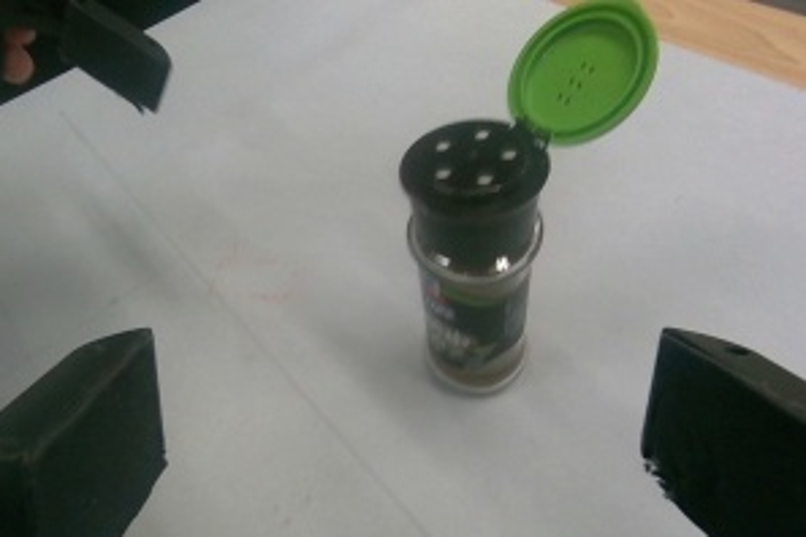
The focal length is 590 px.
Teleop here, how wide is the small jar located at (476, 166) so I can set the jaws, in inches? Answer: ~1.4in
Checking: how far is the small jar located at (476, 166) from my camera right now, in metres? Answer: ~0.162m
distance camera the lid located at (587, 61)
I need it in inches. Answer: ~6.4in
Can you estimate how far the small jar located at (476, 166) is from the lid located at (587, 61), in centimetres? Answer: ~4.4cm
